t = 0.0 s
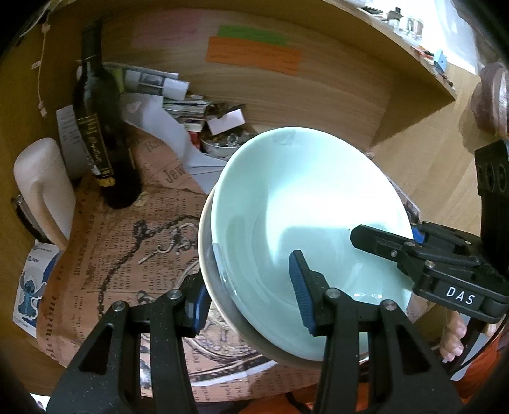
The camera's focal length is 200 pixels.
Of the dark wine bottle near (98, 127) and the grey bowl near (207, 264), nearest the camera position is the grey bowl.
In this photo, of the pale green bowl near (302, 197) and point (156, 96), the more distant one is point (156, 96).
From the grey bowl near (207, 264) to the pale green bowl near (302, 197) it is 9.5 cm.
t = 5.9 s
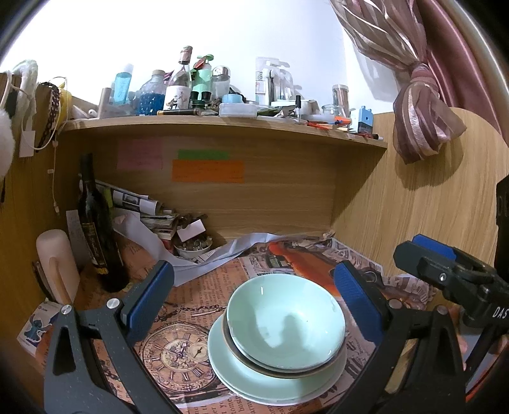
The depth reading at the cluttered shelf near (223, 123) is 30.4 cm.
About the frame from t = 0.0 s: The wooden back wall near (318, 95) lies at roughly 41.4 cm from the camera.
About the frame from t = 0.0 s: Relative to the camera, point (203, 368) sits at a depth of 13.2 cm.
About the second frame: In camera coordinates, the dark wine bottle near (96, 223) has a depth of 27.5 cm.
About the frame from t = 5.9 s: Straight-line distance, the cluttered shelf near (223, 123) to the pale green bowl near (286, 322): 32.2 cm.
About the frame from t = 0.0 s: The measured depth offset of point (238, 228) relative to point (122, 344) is 6.5 cm.
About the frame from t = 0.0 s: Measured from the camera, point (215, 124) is 35.9 cm away.
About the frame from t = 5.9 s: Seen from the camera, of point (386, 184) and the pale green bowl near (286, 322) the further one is point (386, 184).
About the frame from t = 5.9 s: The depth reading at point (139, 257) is 36.2 cm.
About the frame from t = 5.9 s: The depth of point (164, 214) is 45.0 cm.
